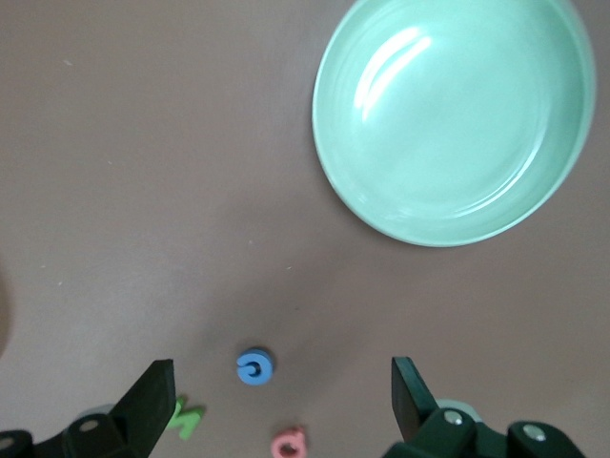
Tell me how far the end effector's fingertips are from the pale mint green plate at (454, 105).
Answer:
Approx. 9.1 inches.
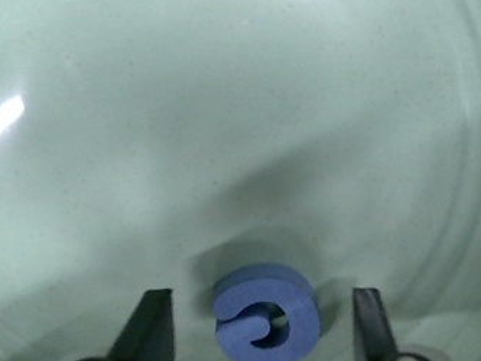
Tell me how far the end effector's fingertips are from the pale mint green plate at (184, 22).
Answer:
Approx. 3.4 inches.
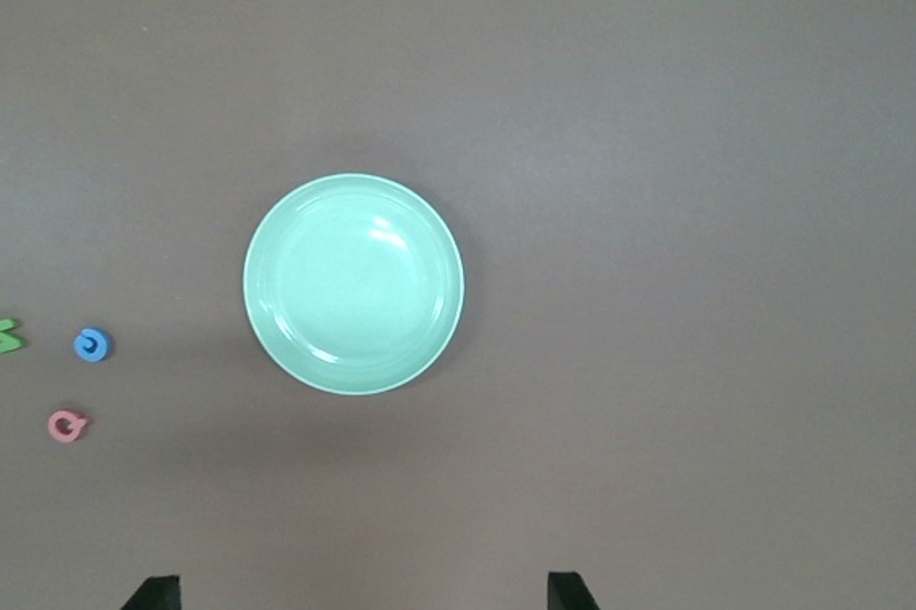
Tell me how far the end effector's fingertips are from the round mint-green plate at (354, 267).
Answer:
Approx. 17.3 inches.
